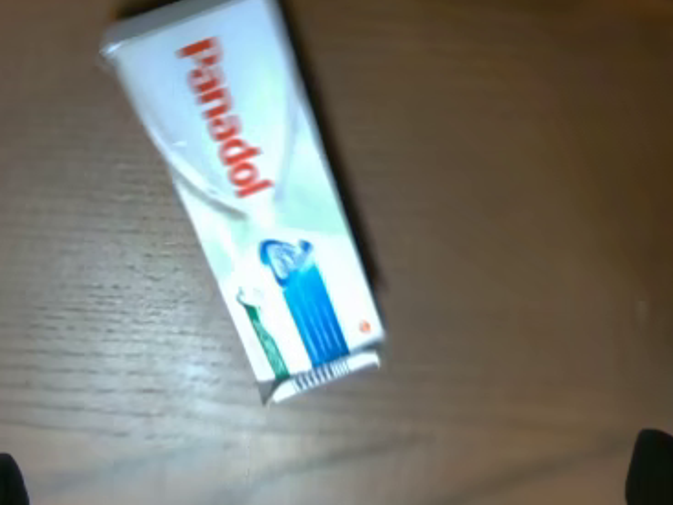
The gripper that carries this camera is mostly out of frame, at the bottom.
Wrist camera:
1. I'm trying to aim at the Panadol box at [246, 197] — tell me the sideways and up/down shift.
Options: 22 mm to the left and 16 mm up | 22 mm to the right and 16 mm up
22 mm to the left and 16 mm up
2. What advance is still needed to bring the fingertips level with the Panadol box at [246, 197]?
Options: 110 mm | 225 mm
110 mm
